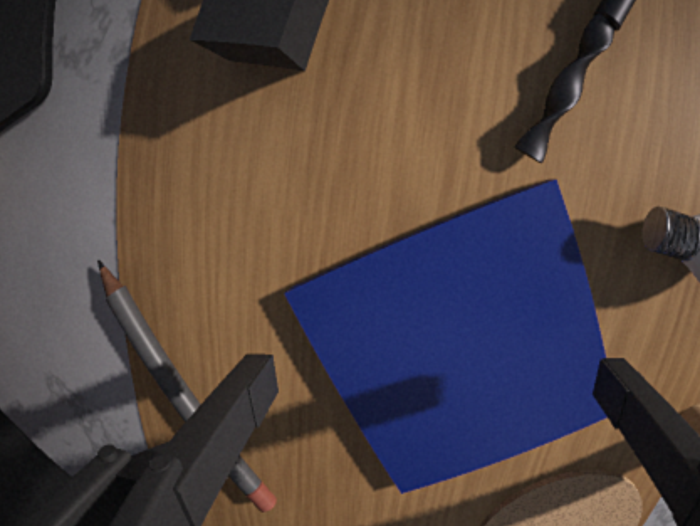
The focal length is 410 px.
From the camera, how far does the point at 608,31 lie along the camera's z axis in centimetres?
10.6

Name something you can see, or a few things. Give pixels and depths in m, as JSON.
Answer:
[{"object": "tile", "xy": [462, 338], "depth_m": 0.139}, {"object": "cube", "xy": [262, 10], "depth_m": 0.103}, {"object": "marker", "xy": [172, 378], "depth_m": 0.161}]

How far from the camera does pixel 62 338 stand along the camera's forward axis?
7.07 inches

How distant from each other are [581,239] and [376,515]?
0.523ft

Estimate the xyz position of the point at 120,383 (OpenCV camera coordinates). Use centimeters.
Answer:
(-12.0, 5.6, 17.9)

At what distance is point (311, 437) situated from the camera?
6.57 inches

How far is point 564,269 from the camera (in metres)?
0.13

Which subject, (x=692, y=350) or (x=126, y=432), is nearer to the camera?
(x=692, y=350)

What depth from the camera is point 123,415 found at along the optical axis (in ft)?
0.60

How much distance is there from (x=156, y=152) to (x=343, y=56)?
8.1 centimetres

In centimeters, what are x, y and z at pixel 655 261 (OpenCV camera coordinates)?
(11.9, -0.4, 12.8)

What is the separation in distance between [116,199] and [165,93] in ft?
0.16

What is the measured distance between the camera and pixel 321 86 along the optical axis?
13.5 cm

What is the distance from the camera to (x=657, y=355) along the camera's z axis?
135 millimetres

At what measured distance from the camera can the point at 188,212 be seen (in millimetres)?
152

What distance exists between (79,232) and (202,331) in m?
0.08
